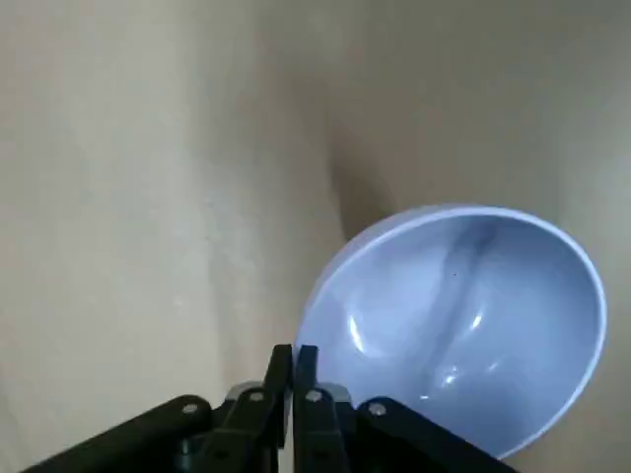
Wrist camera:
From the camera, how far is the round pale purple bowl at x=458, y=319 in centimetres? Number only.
17.0
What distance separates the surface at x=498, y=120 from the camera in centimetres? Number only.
21.3
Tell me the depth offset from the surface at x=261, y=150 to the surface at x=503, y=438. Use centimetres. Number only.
-6.6
